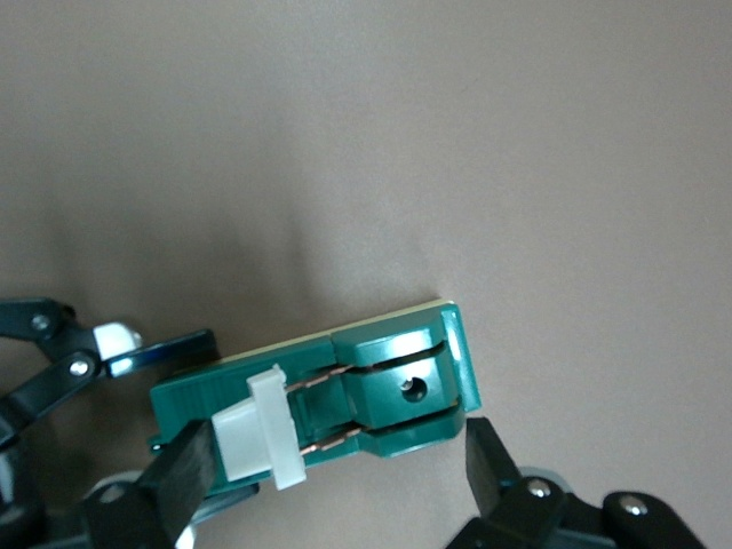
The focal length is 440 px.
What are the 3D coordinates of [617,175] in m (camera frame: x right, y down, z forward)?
(0.120, -0.049, 0.213)

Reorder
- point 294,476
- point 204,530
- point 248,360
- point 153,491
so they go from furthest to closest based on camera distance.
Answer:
1. point 204,530
2. point 248,360
3. point 294,476
4. point 153,491

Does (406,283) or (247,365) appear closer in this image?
(247,365)

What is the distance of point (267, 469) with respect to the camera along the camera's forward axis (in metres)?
0.161

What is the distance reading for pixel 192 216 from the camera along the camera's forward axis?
19.0 centimetres

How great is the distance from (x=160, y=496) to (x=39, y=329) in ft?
0.255

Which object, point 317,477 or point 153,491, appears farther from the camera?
point 317,477

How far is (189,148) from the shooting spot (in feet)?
0.622

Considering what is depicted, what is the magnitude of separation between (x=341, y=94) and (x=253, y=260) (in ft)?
0.274

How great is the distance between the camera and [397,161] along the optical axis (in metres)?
0.200

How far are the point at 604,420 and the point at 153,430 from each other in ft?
0.677

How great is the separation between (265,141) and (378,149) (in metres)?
0.050

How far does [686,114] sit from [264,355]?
0.759ft

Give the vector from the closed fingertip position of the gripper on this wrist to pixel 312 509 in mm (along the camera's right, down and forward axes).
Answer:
(-14, 44, 31)

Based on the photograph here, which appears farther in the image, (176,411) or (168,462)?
(176,411)

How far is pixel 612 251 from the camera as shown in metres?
0.212

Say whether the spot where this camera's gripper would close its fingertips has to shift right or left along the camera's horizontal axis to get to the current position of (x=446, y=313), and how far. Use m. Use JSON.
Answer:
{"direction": "right", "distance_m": 0.042}

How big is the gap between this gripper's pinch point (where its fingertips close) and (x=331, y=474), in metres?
0.043

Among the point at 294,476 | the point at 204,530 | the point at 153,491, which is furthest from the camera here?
the point at 204,530

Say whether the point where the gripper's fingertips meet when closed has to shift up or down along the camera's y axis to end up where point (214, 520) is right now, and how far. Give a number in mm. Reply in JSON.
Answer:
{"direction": "down", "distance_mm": 46}

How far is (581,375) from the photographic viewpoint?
0.690ft

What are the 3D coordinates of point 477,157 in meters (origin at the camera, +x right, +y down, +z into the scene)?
(0.050, -0.055, 0.204)

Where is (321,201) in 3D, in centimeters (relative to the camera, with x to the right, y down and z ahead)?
(-2.1, -3.3, 19.6)

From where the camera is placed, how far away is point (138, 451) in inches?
7.32

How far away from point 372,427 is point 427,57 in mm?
162

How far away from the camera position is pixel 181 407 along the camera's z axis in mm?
160

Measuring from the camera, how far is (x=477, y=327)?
0.204 metres
